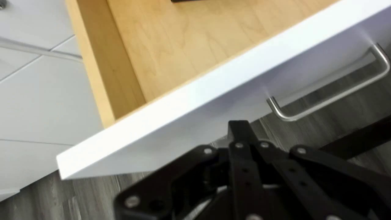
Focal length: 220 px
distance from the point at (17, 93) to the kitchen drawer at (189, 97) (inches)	19
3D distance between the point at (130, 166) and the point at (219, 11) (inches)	8
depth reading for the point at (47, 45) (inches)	16
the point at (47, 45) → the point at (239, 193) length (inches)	17
